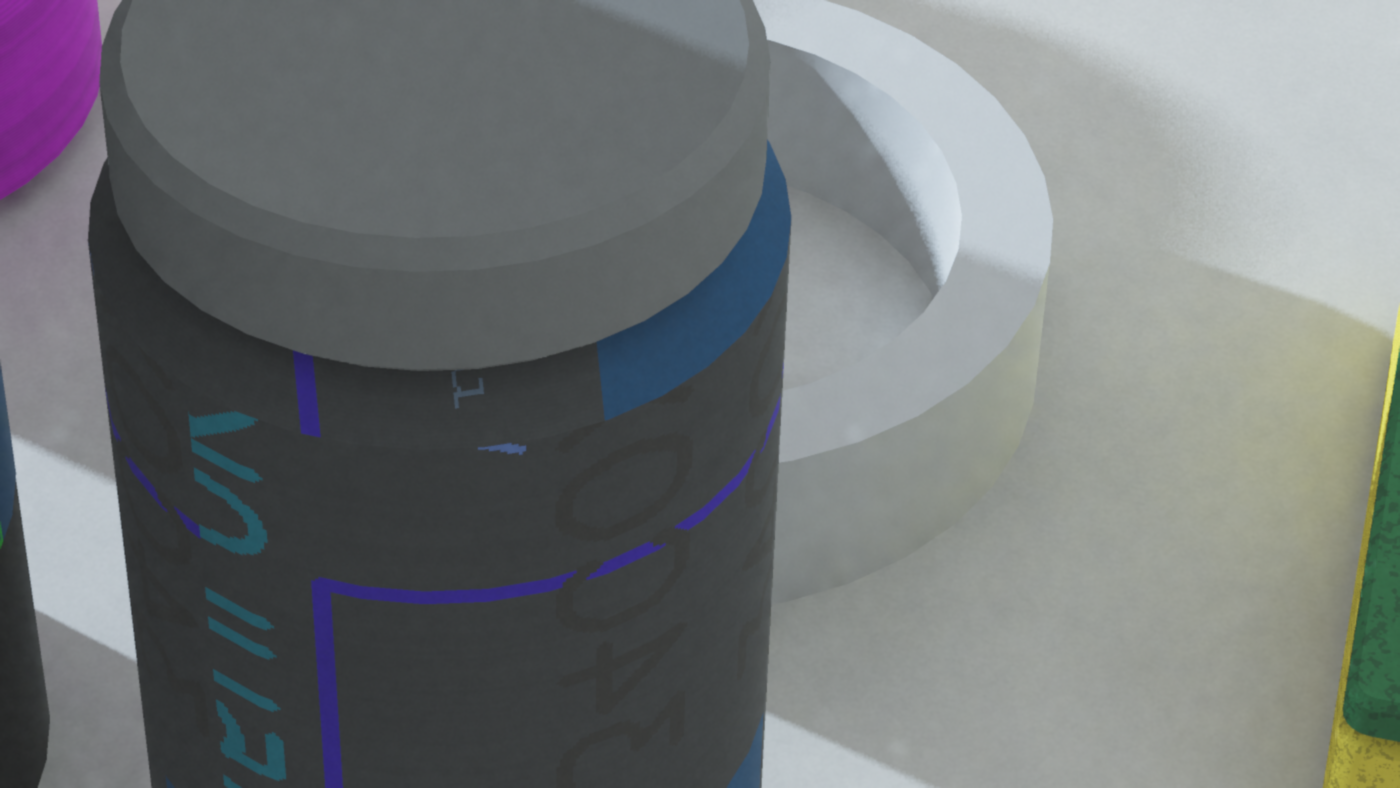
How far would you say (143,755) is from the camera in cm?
42.8

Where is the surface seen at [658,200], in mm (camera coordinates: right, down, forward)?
(-4, -17, 312)

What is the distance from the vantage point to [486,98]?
0.320m

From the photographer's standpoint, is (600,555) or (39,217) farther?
(39,217)

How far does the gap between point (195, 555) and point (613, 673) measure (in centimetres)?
4.0

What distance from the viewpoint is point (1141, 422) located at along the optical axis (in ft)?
1.558

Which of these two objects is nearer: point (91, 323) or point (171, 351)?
point (171, 351)

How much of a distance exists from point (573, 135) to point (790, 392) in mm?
129

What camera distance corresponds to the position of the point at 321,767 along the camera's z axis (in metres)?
0.347

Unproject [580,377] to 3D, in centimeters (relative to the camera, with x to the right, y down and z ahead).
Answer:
(-1.0, -0.1, 31.9)

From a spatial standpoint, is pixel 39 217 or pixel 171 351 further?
pixel 39 217

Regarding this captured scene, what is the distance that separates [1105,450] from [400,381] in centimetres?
17.3

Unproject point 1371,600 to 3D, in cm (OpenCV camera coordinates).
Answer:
(7.5, 2.3, 40.7)

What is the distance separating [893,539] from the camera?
17.78 inches

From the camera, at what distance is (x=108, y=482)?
462 millimetres

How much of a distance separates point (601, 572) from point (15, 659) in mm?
103

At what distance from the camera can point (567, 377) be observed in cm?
31.9

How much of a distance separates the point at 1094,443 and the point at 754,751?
109 millimetres

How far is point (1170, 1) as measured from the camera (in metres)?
0.543

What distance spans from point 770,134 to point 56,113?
0.321 feet

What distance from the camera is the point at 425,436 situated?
1.037 feet
